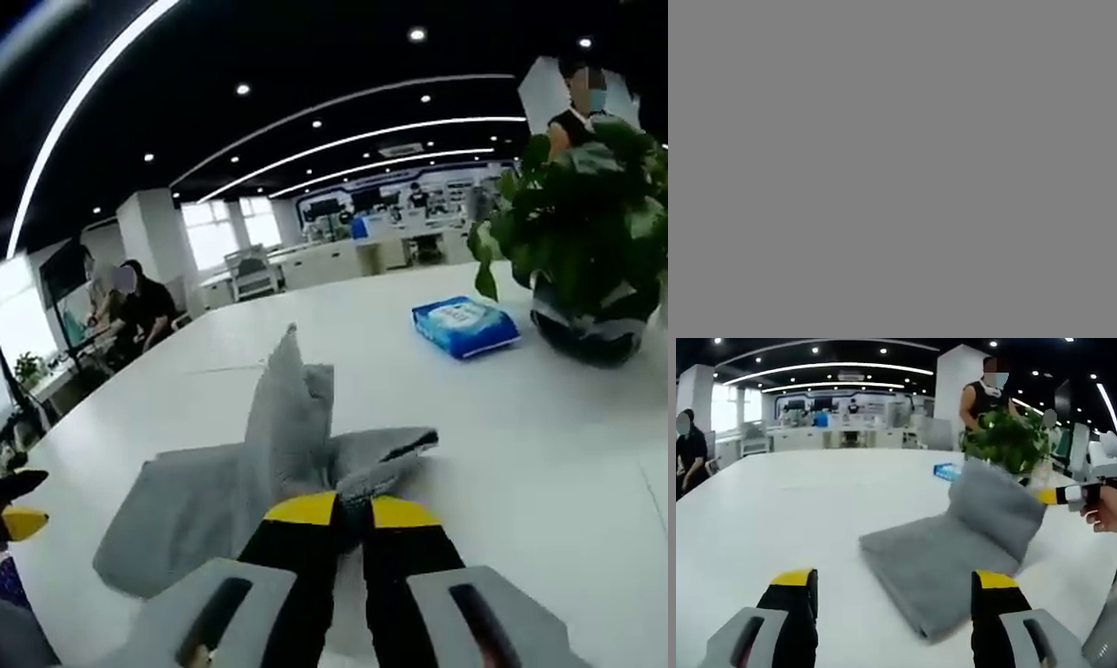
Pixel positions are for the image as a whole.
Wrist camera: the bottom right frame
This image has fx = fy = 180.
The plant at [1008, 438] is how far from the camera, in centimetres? Approx. 51.4 centimetres
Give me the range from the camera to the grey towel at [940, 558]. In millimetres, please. Approx. 260 millimetres
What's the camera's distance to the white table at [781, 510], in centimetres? Approx. 34.9 centimetres
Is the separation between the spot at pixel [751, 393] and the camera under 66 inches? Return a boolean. False
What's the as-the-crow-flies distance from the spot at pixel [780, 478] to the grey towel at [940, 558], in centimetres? Approx. 56.4 centimetres
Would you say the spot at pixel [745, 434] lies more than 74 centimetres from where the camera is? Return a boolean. True
